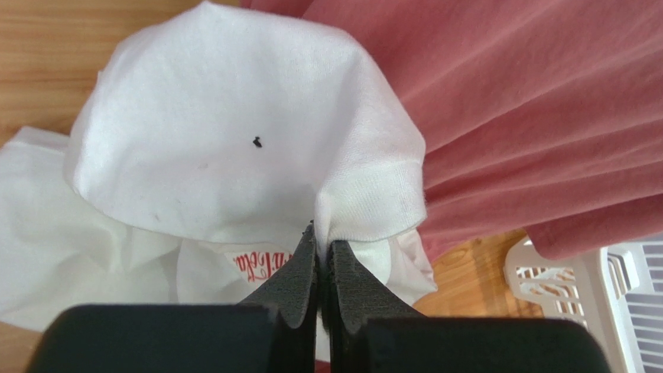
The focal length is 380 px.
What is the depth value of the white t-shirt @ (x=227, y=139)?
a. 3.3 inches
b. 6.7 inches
b

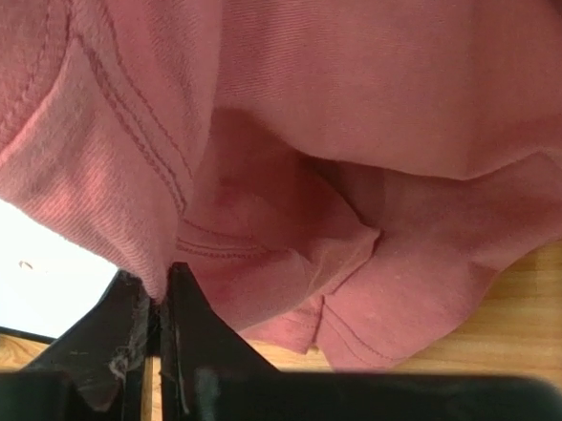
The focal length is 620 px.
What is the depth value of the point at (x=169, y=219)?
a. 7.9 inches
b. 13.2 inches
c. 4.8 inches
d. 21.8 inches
c

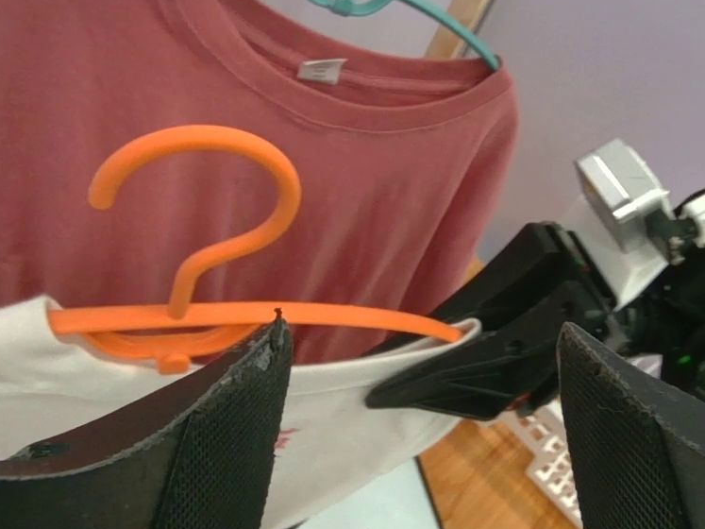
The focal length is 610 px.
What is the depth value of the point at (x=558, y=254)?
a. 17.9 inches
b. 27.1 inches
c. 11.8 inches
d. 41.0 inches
c

